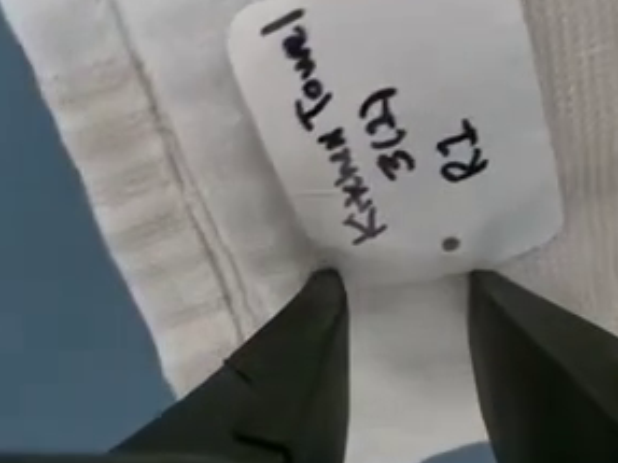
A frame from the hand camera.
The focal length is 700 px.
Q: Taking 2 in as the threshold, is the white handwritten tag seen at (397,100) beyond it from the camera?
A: yes
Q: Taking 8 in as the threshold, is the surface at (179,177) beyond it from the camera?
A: no
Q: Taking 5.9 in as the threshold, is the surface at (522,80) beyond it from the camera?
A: no
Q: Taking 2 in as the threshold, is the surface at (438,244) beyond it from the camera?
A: yes
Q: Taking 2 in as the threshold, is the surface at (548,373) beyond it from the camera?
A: yes
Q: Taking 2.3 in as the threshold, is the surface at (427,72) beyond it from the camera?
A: yes
